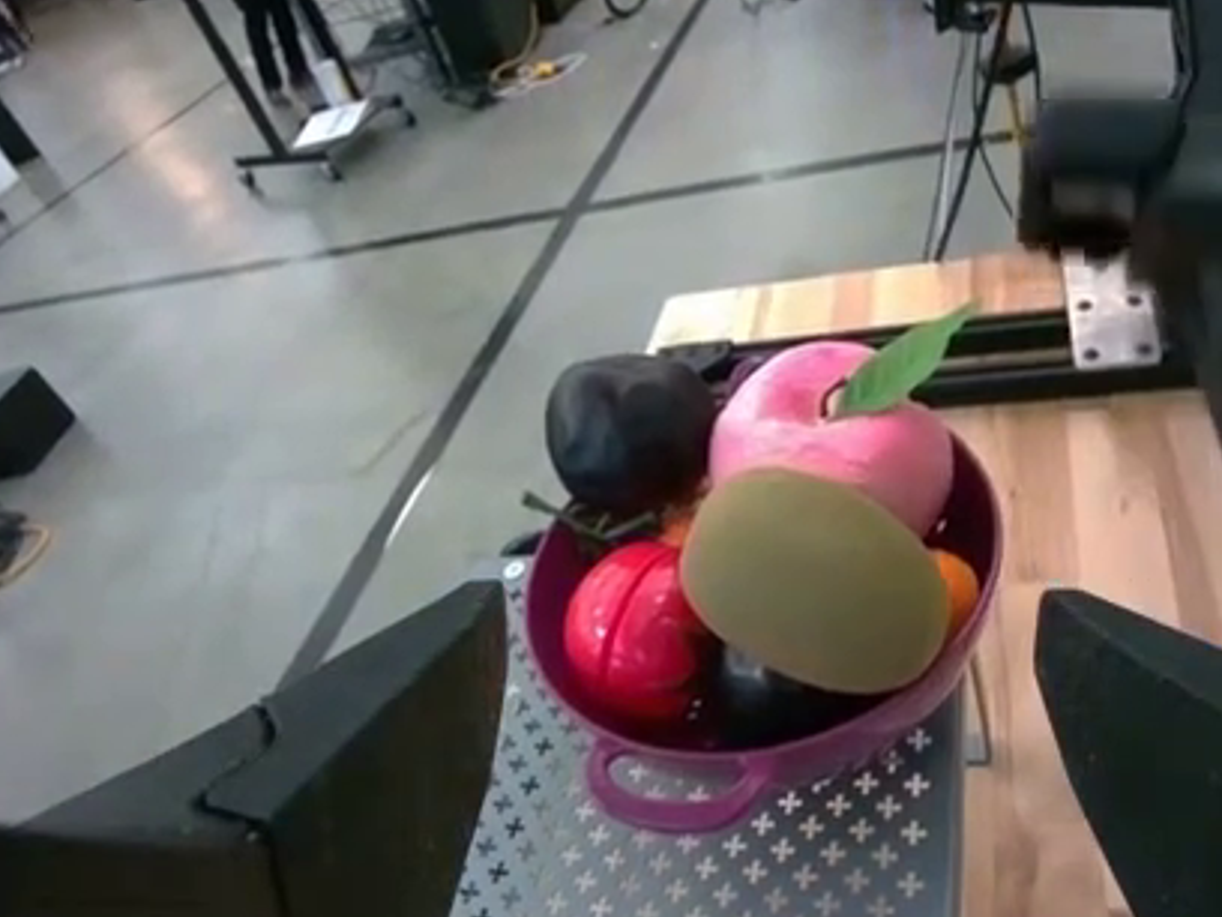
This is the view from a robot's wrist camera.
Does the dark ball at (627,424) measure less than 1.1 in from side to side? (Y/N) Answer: N
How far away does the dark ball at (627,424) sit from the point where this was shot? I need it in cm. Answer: around 30.4 cm
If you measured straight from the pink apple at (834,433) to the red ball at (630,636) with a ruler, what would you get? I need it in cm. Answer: around 8.4 cm
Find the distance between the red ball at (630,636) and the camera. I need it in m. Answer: around 0.285 m
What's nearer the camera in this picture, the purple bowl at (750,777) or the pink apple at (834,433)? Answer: the purple bowl
